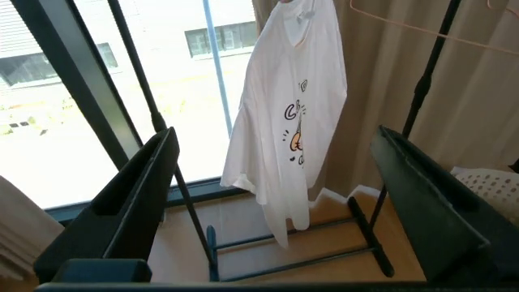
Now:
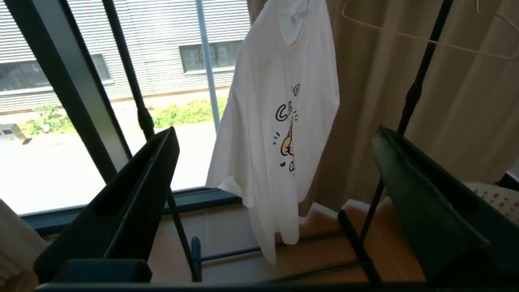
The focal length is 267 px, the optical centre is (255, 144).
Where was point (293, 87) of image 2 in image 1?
[301, 83]
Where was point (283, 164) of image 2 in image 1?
[292, 158]
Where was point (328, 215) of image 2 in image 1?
[338, 200]
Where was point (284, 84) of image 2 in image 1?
[291, 84]
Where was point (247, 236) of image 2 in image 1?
[258, 220]
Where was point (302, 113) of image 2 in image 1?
[310, 107]
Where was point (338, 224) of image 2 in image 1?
[348, 210]
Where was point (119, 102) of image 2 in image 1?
[129, 94]
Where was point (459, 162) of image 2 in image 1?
[470, 144]
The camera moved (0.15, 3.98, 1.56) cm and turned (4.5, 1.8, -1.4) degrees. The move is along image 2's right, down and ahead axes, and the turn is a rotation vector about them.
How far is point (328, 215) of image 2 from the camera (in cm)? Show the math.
In image 1: (338, 200)
Lens distortion: small
Corrected for the turn = (338, 200) rotated by (-4.5, -1.8, 1.4) degrees = (329, 224)
Shift in y = 224 - 215 = 9 px, too small to triangulate
Depth by eye ≈ 133.5 cm
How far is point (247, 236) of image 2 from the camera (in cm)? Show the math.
In image 1: (258, 220)
Lens distortion: small
Corrected for the turn = (258, 220) rotated by (-4.5, -1.8, 1.4) degrees = (247, 243)
Shift in y = 243 - 236 = 7 px, too small to triangulate
Depth by eye ≈ 126.7 cm
